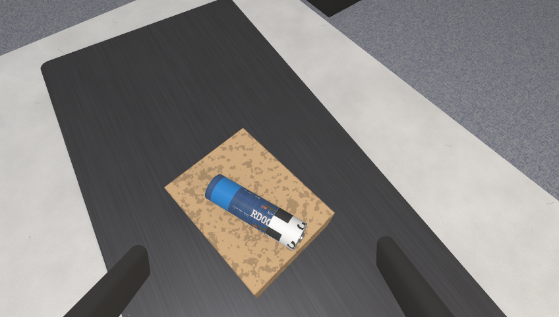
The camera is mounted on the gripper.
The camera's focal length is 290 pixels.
<question>Find which of the spot at (490, 250) and the battery near (256, 211) lies farther from the camera. Tell me briefly.</question>
<answer>It's the spot at (490, 250).</answer>
<question>Tell me the distance from the viewpoint to the spot at (336, 285). Tell me briefly.</question>
<answer>20.2 cm or so.</answer>
<question>Tell me how far into the scene the box near (233, 232) sits, measured from the camera. Tell me briefly.</question>
<answer>Maybe 18.6 cm.</answer>
